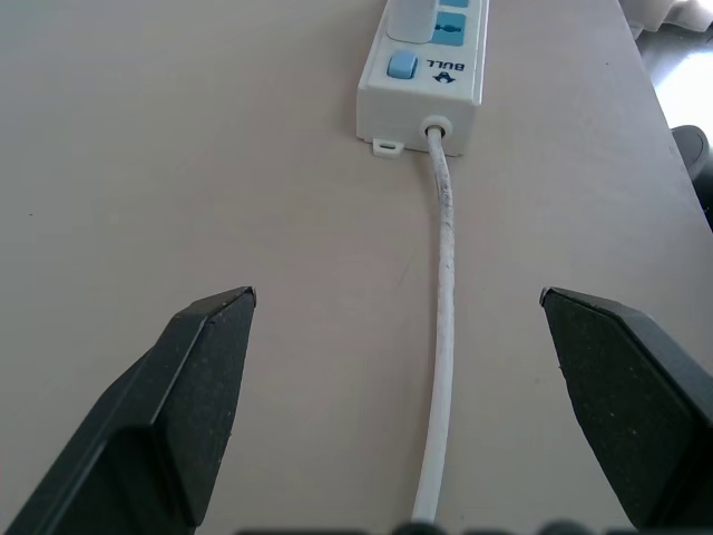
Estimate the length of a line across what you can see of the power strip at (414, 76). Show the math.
Real size ≈ 5.6 cm
Endpoints: (362, 73), (481, 82)
Apparent size = sqrt((481 - 362)^2 + (82 - 73)^2) = 119 px
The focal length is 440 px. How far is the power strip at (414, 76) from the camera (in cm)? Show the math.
Depth = focal length * real size / apparent size = 440 * 5.6 / 119 = 20.7 cm
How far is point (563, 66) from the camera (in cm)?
27.6
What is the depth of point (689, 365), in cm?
6.6
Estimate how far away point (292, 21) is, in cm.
29.4
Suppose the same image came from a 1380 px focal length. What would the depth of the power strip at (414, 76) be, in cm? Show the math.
Depth = focal length * real size / apparent size = 1380 * 5.6 / 119 = 64.9 cm
